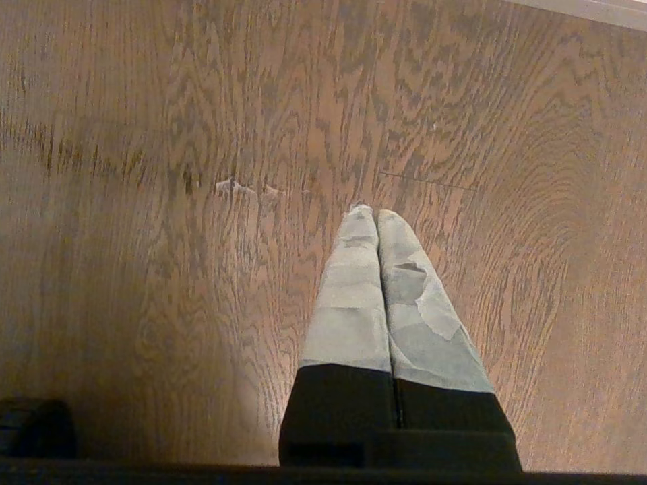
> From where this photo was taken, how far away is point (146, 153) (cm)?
54.3 cm
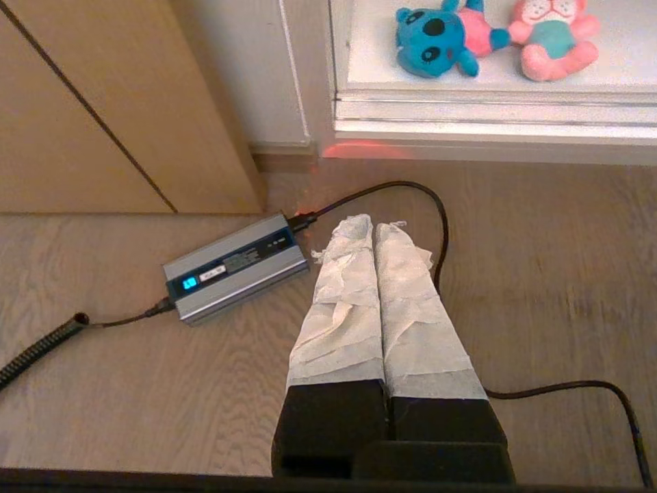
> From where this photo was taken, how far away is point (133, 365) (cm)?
74.8 cm
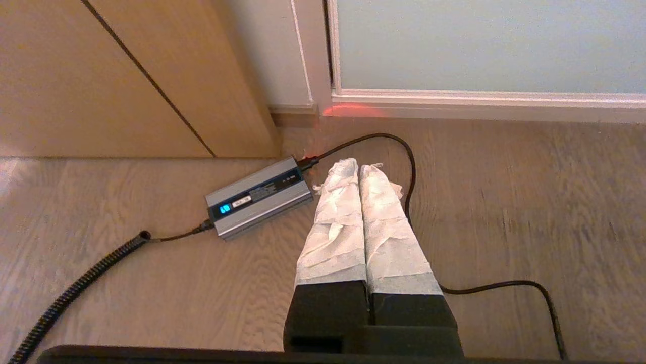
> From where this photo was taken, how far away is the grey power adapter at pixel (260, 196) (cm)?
75.0 cm
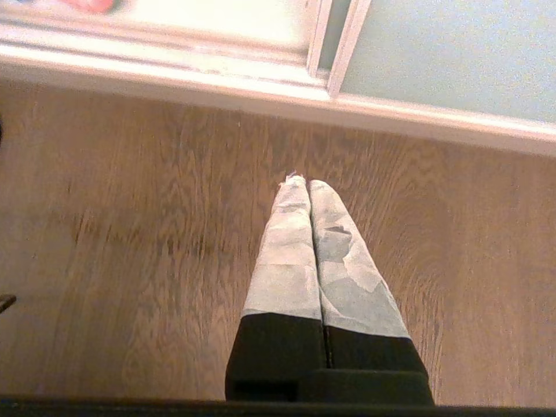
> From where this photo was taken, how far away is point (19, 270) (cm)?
65.7 cm
